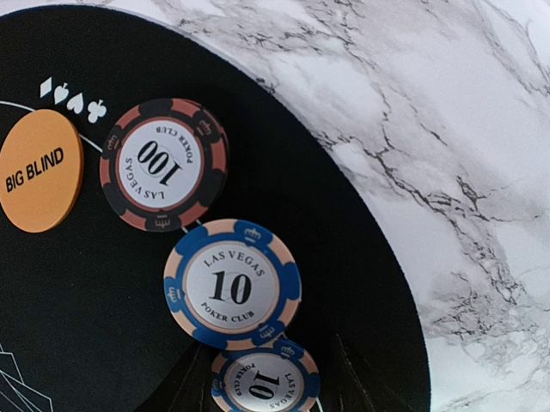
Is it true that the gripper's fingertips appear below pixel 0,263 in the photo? yes
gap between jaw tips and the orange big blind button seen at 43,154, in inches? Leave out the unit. 4.4
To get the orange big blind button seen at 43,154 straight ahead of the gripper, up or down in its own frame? up
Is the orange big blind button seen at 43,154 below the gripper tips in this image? no
